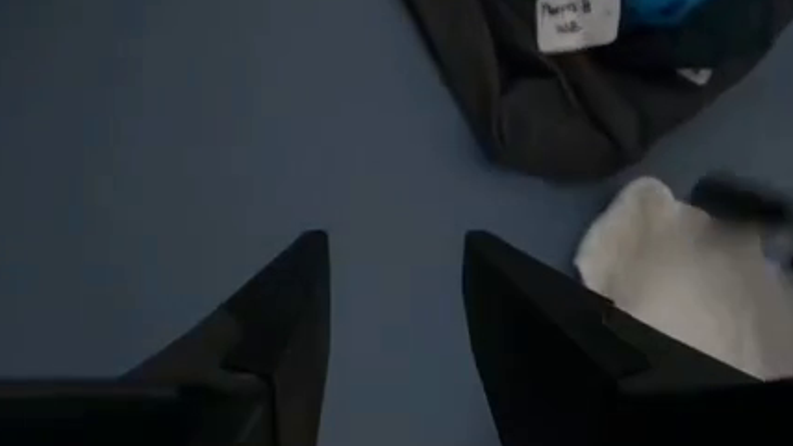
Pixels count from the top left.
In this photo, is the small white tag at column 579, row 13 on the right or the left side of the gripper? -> right
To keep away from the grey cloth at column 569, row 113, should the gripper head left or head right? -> left
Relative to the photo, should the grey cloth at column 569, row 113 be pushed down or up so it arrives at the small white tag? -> up
